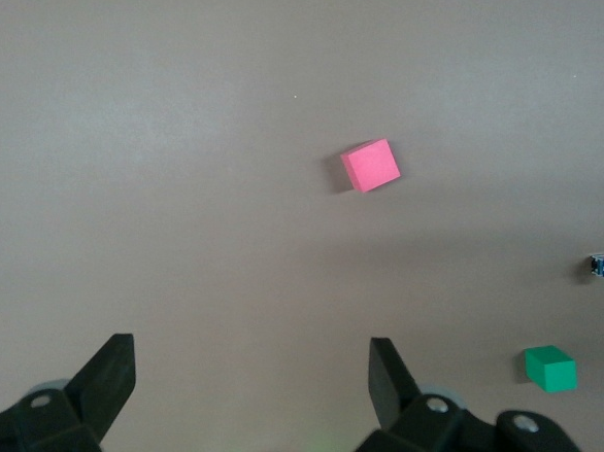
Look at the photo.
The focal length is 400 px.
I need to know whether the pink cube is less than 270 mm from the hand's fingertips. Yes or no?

no

